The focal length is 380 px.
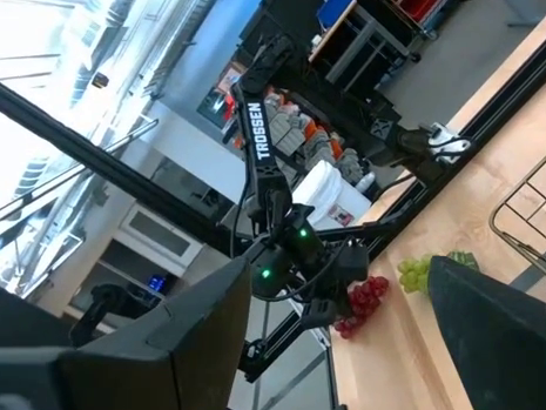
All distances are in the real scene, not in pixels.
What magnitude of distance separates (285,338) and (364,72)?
3.885m

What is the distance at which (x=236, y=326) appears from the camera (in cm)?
9.0

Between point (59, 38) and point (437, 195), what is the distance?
4174 millimetres

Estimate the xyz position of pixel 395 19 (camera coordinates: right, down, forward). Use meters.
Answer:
(1.325, -2.007, 3.994)

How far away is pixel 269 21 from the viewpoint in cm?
434.1

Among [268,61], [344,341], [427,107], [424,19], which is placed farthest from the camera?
[424,19]

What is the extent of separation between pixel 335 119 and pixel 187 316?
2.042 feet

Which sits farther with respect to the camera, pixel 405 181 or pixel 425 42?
pixel 425 42

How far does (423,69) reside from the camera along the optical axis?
12.214ft

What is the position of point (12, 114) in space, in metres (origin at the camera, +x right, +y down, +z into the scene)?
(-0.438, -0.153, 0.670)

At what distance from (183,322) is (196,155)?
544.5cm

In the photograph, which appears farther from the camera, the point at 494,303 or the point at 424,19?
the point at 424,19

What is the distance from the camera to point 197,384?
69 millimetres

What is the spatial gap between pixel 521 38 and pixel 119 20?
356.6 cm

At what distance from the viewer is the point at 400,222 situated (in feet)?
2.377

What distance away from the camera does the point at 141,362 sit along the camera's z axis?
5.1 cm

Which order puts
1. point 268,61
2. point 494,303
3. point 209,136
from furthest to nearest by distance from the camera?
1. point 209,136
2. point 268,61
3. point 494,303

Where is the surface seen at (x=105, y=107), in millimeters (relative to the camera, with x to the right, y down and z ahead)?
(-1913, -1119, 4495)

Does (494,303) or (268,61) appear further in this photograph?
(268,61)

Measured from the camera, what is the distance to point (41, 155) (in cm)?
441.8

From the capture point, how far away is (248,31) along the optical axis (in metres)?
4.414

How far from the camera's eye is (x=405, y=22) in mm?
4001

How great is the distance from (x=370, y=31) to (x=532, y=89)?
385.1 centimetres
